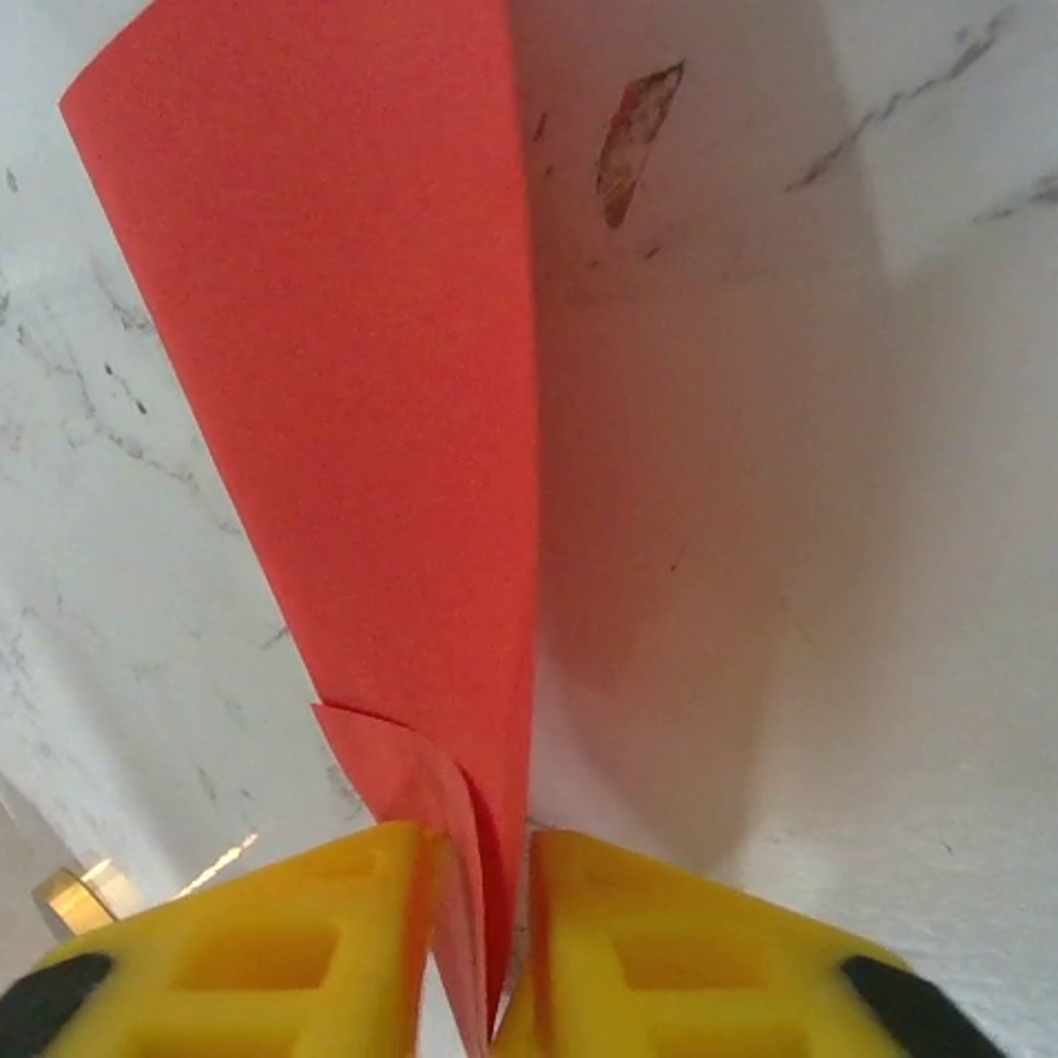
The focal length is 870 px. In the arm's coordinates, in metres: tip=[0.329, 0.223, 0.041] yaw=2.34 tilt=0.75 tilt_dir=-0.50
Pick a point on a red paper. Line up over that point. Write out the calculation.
Red paper: pixel (302, 160)
Going straight down, the gripper lands at: (633, 717)
Error right in the image ≈ -0.046 m
Error up in the image ≈ 0.061 m
Image right, in the arm's axes = (cos(yaw), sin(yaw)) = (cos(2.34), sin(2.34)) = (-0.696, 0.718)
Image up, in the arm's axes = (-sin(yaw), cos(yaw)) = (-0.718, -0.696)
Move = error right × image right + error up × image up = -0.046 × (-0.696, 0.718) + 0.061 × (-0.718, -0.696) = (-0.012, -0.075) m
Target = tip + move = (0.329, 0.223) + (-0.012, -0.075) = (0.317, 0.148) m
Length of the move = √((-0.012)² + (-0.075)²) = 0.076 m
Lined up to begin with (within 0.02 m)? 0.076 ≥ 0.02, so no
